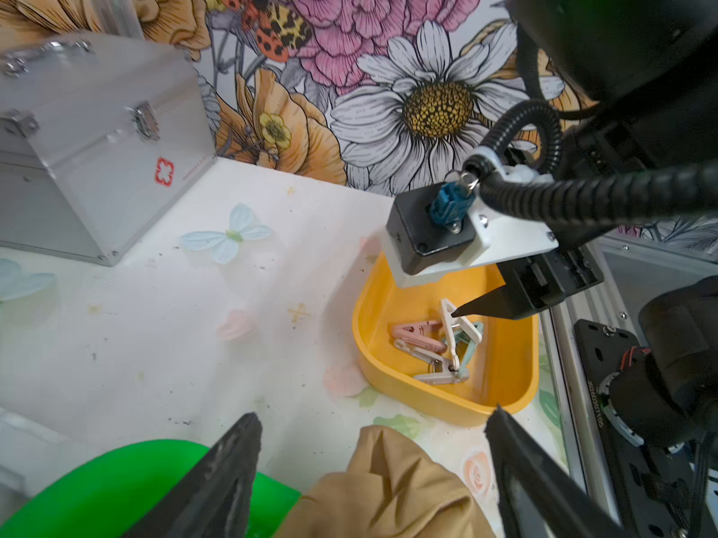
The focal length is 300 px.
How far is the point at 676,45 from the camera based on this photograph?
0.334ft

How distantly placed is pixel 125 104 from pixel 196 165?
0.141 m

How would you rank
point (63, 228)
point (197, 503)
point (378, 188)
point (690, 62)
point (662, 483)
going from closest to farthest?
point (197, 503) < point (690, 62) < point (662, 483) < point (63, 228) < point (378, 188)

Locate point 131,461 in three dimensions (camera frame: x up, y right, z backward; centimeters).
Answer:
(-9.4, -11.8, -16.9)

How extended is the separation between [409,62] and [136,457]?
1.588ft

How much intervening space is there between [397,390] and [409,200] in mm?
187

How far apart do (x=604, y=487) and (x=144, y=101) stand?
60.6 centimetres

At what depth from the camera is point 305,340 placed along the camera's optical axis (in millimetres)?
332

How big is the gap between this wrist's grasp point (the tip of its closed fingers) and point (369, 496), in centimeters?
6.8

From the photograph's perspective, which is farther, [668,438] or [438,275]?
[668,438]

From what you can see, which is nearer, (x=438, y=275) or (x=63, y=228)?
(x=438, y=275)

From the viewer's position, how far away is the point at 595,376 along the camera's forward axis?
0.304 m

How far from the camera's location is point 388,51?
419mm

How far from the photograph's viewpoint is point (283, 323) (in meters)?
0.344

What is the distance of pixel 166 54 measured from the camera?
409 mm

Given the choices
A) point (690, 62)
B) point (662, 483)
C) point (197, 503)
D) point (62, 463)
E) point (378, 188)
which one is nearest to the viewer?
point (197, 503)

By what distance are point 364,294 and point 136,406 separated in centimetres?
21.8

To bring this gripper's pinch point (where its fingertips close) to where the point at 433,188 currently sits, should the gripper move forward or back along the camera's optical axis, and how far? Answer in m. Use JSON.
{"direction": "forward", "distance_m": 0.049}

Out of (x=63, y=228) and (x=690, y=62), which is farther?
(x=63, y=228)

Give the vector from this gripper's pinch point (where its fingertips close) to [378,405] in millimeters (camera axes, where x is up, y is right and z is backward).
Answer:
(-73, 13, -194)

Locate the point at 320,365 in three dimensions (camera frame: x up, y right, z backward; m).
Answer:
(-0.091, -0.038, -0.314)

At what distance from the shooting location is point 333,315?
13.96 inches

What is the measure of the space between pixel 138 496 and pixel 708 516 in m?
0.413

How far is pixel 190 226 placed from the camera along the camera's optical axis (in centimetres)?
43.4

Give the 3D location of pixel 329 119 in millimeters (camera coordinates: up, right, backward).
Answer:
(239, -49, -512)

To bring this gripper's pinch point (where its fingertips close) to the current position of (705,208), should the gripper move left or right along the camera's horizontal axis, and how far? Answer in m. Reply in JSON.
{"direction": "right", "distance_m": 0.058}

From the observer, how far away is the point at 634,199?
0.059 metres
